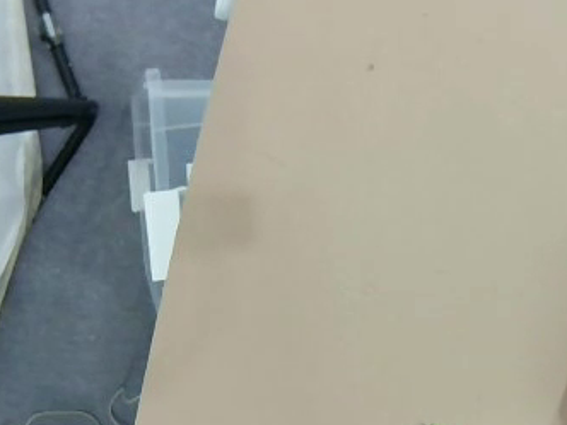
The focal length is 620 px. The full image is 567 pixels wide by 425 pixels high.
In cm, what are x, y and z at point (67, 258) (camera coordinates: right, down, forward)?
(-41.3, 8.2, 113.4)

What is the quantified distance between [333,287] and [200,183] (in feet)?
0.303

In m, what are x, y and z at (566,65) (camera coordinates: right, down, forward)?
(0.161, -0.088, 0.326)

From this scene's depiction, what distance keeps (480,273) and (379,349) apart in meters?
0.073

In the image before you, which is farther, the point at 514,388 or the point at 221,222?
the point at 514,388

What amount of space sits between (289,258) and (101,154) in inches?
33.70

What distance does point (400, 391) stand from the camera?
1.159ft

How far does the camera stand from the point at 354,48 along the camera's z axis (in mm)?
318

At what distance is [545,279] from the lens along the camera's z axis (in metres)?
0.347

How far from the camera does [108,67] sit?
3.554 ft

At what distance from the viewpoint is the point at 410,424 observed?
35.7cm

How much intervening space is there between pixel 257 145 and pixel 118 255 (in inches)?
34.55

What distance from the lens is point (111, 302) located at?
1155mm

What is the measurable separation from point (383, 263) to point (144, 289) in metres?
0.975

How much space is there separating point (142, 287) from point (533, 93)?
0.947 m

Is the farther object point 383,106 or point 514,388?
point 514,388

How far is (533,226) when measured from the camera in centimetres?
34.1

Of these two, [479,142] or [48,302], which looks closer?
[479,142]

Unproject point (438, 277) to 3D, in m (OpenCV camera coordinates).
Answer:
(0.088, 0.036, 0.342)

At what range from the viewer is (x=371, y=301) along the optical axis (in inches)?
13.46

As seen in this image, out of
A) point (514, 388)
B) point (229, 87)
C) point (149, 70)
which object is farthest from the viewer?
point (149, 70)

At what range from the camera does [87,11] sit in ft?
3.479

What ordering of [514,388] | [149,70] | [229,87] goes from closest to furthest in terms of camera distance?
[229,87] → [514,388] → [149,70]
